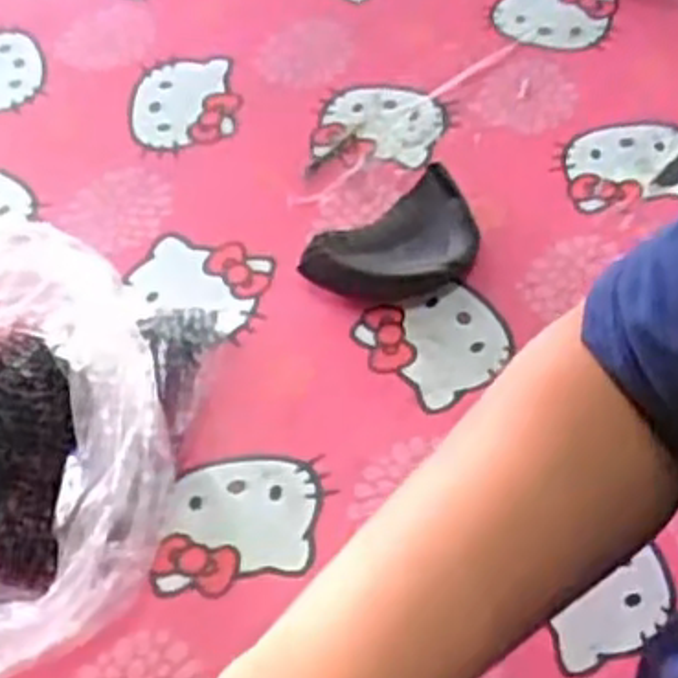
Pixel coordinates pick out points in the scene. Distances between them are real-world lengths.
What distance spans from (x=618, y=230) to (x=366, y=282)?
156mm

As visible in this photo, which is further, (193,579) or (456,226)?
(456,226)

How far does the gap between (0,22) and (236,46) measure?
17.5cm

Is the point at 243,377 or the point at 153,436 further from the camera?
the point at 243,377

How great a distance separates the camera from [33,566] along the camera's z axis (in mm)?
536

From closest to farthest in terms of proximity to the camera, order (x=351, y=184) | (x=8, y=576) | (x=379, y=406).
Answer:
(x=8, y=576) < (x=379, y=406) < (x=351, y=184)

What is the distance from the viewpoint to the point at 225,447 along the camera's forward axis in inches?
22.56

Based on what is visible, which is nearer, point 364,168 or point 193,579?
point 193,579

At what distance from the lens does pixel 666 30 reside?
722 millimetres

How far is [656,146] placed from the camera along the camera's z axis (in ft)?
2.18

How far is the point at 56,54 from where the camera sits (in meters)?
0.76

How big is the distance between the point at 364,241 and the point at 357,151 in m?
0.08

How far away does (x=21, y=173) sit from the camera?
2.283 ft

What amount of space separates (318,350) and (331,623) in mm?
303

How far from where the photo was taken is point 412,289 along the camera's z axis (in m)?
0.61

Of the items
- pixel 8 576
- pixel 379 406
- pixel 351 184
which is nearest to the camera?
pixel 8 576

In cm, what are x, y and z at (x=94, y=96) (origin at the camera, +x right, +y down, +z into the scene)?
(-16.4, -16.4, 74.3)

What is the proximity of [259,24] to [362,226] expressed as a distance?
19.3 cm

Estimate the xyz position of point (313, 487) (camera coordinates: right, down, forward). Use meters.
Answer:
(-0.013, 0.075, 0.560)

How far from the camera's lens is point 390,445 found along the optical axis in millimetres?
570

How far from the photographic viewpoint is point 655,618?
1.670 ft

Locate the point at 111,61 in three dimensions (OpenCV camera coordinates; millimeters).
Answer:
(-156, -190, 753)

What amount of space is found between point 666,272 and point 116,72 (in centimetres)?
49.2
